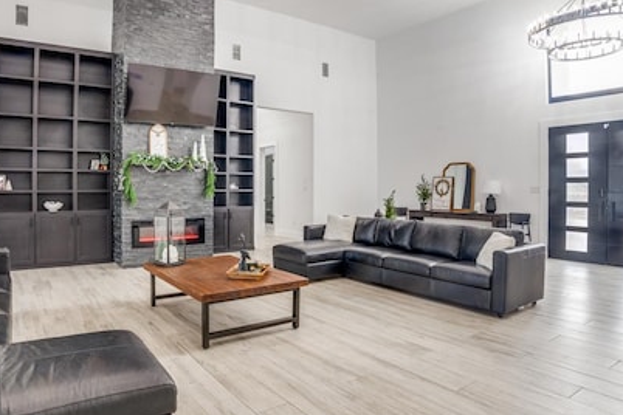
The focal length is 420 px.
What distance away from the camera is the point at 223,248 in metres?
7.46

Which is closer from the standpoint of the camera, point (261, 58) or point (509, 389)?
point (509, 389)

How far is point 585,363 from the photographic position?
3.32 meters

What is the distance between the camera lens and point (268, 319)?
3860 millimetres

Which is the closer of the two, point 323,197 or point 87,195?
point 87,195

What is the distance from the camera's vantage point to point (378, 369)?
302 centimetres

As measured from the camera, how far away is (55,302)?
404cm

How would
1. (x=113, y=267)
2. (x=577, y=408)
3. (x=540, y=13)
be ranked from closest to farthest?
(x=577, y=408), (x=113, y=267), (x=540, y=13)

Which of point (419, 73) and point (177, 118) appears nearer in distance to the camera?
point (177, 118)

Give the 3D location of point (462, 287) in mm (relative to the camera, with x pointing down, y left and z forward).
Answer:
(779, -1443, 4482)

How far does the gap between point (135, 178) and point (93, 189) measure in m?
0.79

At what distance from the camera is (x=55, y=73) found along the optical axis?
225 inches

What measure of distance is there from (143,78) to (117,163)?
52.2 inches

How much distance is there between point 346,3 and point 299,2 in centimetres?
88

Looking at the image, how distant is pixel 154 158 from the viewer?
6.00m

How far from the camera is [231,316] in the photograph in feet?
12.8

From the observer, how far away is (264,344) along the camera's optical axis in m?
3.35

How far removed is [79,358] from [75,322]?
2.06 meters

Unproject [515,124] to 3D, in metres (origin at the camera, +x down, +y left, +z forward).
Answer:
(-1.47, -3.48, 7.99)

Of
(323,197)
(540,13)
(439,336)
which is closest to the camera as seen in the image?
(439,336)

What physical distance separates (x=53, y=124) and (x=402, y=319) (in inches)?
215

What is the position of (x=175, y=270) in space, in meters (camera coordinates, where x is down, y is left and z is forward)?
(0.59, 1.30, 3.89)

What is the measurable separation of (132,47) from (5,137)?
2.23m
